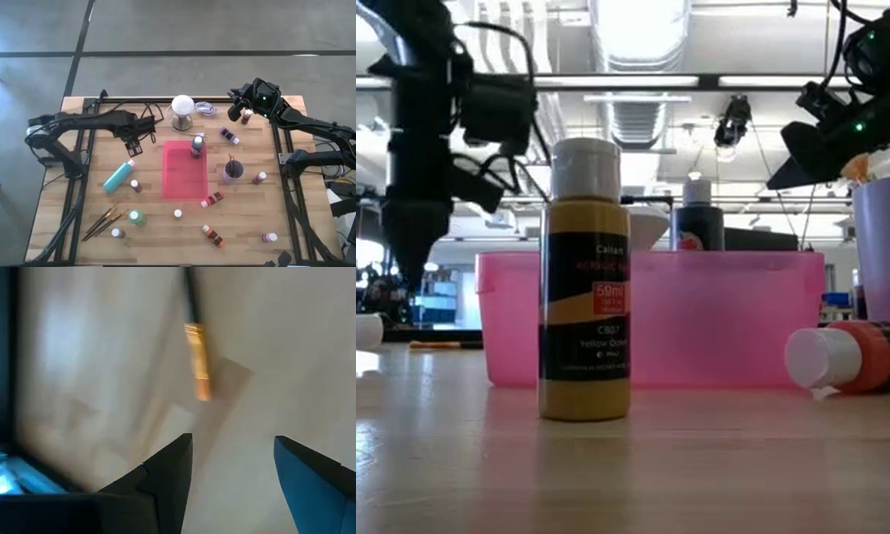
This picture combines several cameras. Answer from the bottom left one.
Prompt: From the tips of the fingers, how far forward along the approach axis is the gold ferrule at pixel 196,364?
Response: I'd say 3.1 inches.

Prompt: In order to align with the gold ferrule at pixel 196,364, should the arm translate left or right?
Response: Left.

